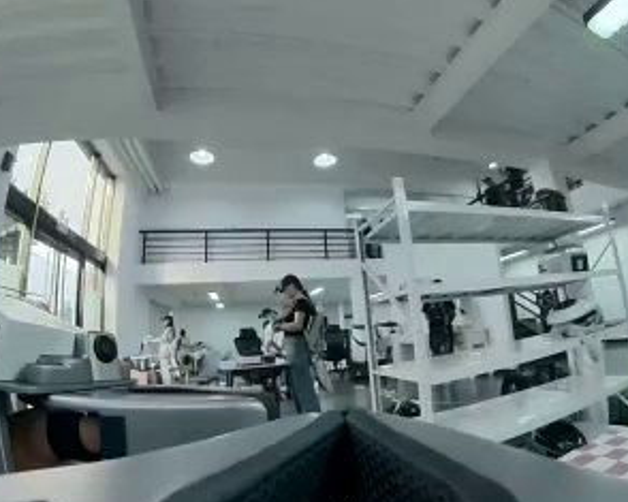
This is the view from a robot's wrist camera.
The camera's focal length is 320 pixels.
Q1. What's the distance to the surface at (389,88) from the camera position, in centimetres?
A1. Approximately 218.1cm.

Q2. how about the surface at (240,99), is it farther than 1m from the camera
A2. yes

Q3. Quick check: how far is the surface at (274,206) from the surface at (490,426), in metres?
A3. Approximately 6.884m.

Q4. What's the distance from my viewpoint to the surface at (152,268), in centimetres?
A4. Close to 687.3cm.

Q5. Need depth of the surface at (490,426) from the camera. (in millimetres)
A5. 1491mm, roughly.

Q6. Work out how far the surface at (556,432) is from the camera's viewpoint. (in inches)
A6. Looks like 66.4in.

